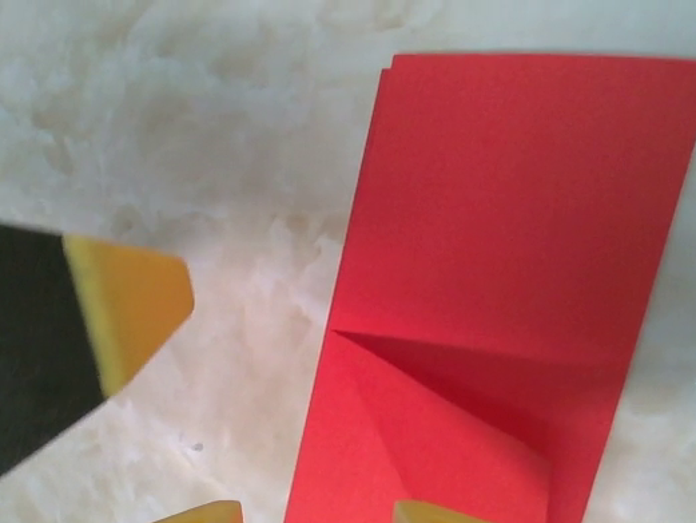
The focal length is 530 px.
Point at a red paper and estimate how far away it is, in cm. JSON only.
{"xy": [521, 177], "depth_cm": 15.8}
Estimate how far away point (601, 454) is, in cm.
14.6
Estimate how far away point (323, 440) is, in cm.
18.9
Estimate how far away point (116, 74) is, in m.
0.247
